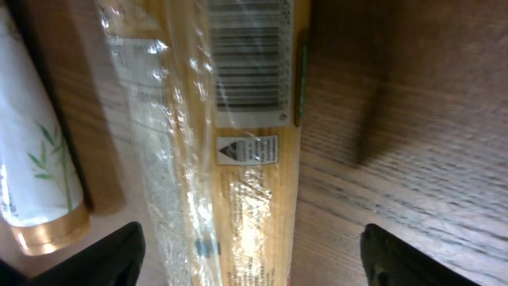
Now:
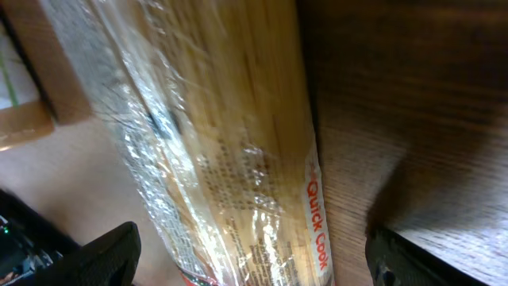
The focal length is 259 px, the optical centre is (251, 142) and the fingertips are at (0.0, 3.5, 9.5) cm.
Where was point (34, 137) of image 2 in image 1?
[78, 236]
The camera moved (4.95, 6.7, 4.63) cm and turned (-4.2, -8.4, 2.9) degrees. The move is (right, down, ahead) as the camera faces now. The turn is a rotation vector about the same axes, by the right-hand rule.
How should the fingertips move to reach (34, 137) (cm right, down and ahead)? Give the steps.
In image 1: (78, 236)
Lens distortion: small
With the camera's turn undone = (78, 236) rotated by (4.2, 8.4, -2.9) degrees = (135, 215)
Parallax in x = 135 - 34 = 101 px
Pixels from centre = 135 - 251 = -116 px
Depth = (focal length × move right - pixels from centre × move ahead) / parallax = (259 × 4.95 - (-116) × 4.63) / 101 = (1282.05 - (-537.08)) / 101 = 1819.13 / 101 = 18.0 cm
Right of the camera ≈ -15.3 cm
Down from the camera ≈ -0.3 cm
From the fingertips = (right, down, depth) - fingertips = (-15.3, -0.3, 18.0) - (0.0, 3.5, 9.5) = (-15.3, -3.8, 8.5) cm
If I closed now, would that point be between the fingertips? no
